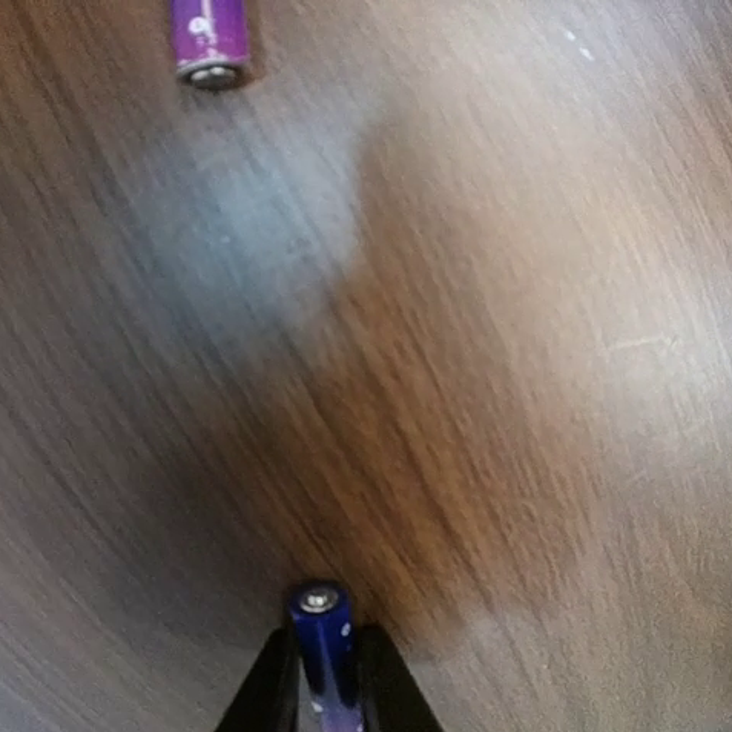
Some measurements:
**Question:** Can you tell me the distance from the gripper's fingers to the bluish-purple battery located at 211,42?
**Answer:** About 4.1 inches.

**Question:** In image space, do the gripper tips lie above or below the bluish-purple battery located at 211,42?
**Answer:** Below.

